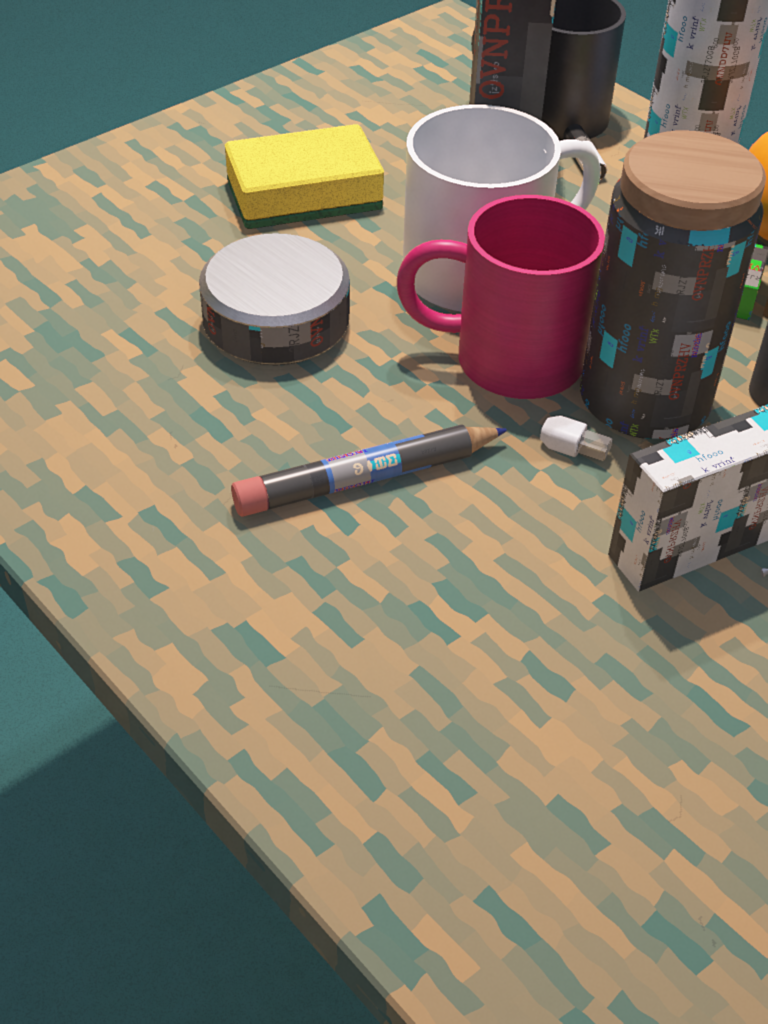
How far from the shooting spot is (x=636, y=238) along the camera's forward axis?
631mm

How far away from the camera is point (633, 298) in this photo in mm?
652

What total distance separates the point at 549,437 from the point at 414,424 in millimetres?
74

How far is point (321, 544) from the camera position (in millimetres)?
659

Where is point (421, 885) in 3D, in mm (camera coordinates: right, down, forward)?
(15, 149, 534)

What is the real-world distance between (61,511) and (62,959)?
637 mm

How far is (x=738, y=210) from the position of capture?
614 millimetres

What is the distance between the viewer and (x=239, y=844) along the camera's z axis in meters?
0.56

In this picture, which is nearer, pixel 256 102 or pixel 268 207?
pixel 268 207

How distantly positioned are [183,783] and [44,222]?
418 millimetres

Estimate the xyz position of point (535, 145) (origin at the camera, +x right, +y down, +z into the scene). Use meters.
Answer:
(0.089, -0.215, 0.784)

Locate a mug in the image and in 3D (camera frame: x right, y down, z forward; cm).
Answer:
[514, 306], at (6.8, -10.7, 69.3)

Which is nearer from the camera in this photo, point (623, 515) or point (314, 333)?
point (623, 515)

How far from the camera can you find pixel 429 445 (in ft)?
2.25

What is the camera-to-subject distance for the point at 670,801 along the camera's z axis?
0.56 meters

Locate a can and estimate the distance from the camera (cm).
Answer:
(275, 299), 73.7 cm

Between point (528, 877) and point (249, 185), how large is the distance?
47.2 centimetres

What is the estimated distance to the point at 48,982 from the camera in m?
1.15
